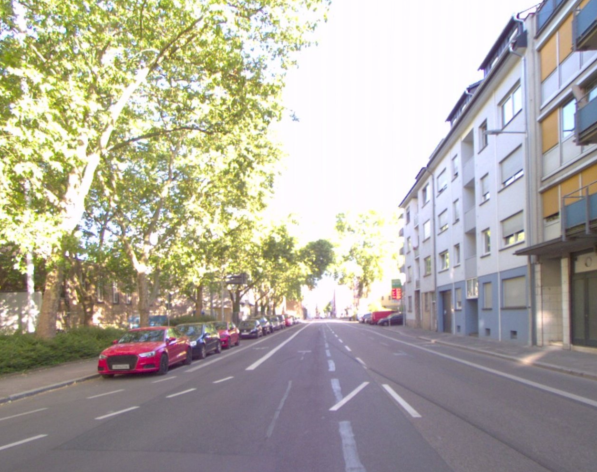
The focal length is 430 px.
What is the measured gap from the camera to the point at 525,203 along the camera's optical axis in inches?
721

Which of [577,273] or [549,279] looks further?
[549,279]

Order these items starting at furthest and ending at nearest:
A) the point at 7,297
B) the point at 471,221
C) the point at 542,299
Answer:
the point at 7,297
the point at 471,221
the point at 542,299

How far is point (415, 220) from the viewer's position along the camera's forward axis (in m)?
40.5

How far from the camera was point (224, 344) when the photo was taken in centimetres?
2158

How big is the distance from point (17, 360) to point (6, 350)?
0.49m

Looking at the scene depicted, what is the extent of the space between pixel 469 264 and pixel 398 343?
6505 millimetres

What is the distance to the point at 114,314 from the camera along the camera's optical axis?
50.6 metres

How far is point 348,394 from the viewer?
8.55m

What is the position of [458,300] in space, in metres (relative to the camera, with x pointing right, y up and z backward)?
(10.38, -4.21, -27.26)

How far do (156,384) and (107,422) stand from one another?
4.32 meters

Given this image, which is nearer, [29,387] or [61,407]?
[61,407]

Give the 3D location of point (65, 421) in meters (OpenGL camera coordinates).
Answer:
(-4.08, -3.25, -7.30)

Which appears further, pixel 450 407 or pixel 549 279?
pixel 549 279

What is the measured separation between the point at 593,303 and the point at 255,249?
82.5 ft

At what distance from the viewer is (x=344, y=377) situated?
430 inches

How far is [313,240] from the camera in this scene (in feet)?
185

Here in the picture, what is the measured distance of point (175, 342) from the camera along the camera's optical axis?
13.2m

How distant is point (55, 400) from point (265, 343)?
1673 cm

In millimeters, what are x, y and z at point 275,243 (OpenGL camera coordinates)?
(-1575, -731, -32914)

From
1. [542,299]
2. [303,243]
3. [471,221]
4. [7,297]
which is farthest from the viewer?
[303,243]

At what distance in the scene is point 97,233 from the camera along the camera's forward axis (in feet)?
134

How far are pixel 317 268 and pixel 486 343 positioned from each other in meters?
42.5
